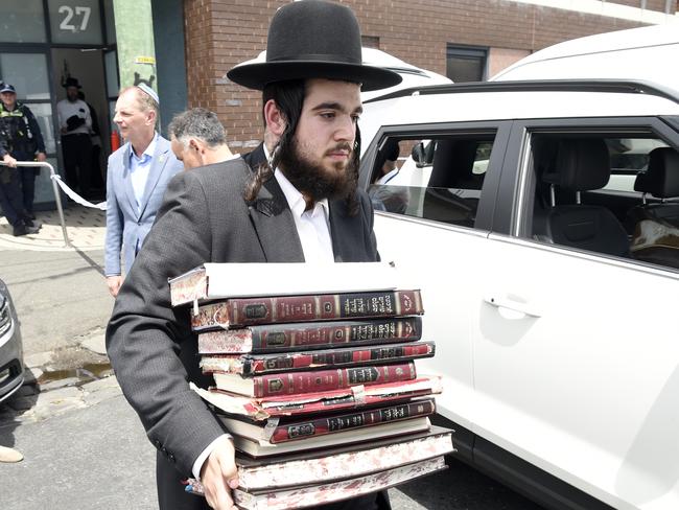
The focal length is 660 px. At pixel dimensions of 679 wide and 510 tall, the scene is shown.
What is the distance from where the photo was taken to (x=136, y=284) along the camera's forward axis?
4.42 feet

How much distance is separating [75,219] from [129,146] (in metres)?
6.90

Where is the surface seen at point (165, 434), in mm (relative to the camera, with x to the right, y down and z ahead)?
(-326, 336, 1238)

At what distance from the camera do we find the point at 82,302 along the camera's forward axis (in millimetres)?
6336

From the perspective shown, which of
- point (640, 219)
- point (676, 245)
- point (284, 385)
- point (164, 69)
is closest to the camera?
point (284, 385)

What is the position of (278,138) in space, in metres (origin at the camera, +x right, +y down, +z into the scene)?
(-0.14, -0.26, 1.50)

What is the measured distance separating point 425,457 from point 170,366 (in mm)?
544

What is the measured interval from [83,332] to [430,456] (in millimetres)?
4818

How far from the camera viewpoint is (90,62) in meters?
12.6

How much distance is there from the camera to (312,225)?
1.61 m

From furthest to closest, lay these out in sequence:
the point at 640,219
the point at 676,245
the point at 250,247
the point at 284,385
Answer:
the point at 640,219 > the point at 676,245 > the point at 250,247 > the point at 284,385

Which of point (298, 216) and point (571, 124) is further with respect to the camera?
point (571, 124)

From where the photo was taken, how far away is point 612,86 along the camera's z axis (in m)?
2.40

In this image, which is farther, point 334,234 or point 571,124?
point 571,124

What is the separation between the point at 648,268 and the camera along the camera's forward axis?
221 centimetres

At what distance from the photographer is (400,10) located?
36.6 ft

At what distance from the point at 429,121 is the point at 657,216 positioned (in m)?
1.11

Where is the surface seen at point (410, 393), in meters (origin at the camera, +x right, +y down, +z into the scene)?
(0.14, 0.28, 1.32)

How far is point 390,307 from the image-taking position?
1327 mm

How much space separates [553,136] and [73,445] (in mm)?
3064

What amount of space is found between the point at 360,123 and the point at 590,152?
4.55ft

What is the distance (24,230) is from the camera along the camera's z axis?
905 cm
